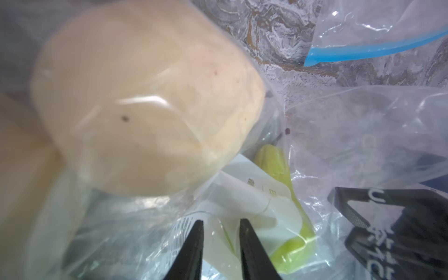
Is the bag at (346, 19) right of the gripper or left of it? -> Right.
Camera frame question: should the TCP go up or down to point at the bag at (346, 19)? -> Up.
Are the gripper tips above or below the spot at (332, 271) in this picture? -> Above.
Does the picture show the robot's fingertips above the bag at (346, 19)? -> No.
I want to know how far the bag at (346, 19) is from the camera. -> 158 mm.
